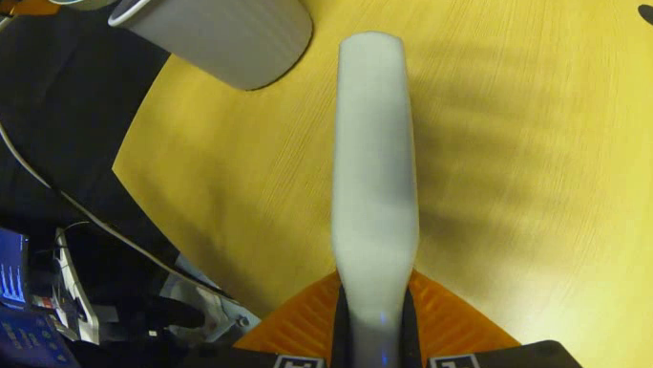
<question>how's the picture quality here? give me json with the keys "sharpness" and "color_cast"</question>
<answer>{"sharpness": "a bit soft", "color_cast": "yellowish"}</answer>
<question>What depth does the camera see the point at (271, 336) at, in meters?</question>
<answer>0.090</answer>
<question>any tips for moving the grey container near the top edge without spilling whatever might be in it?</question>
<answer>grip it gently by the sides and keep it upright as you move it.</answer>
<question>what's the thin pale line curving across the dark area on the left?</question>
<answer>it looks like a cable.</answer>
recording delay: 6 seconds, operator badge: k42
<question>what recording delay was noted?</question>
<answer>6 seconds</answer>
